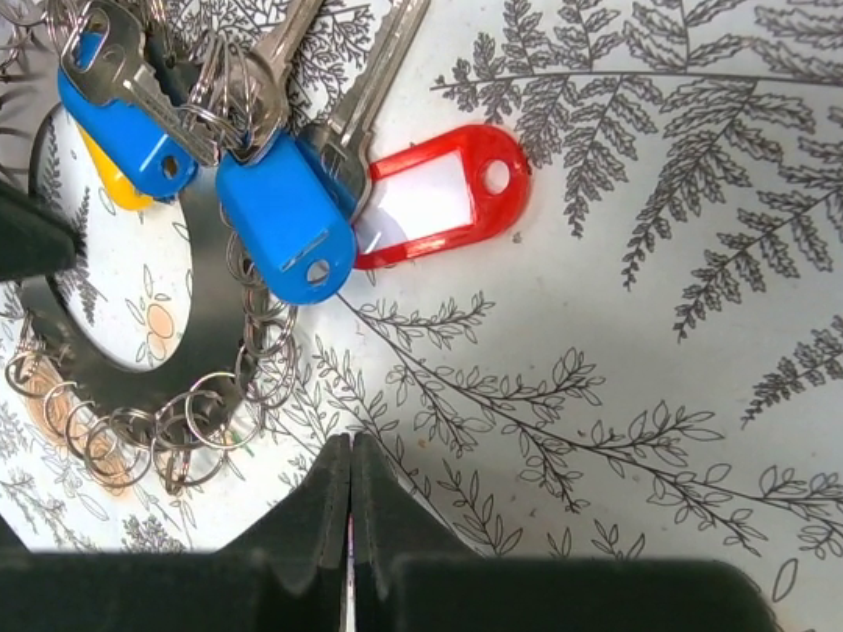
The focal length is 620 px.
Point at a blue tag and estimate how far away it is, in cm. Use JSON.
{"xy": [297, 236], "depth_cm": 13.0}
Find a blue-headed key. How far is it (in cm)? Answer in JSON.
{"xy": [110, 88], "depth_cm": 15.5}
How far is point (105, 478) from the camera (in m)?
0.249
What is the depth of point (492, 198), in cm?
11.7
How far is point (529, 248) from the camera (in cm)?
11.8
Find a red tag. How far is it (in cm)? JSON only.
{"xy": [480, 147], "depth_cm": 11.6}
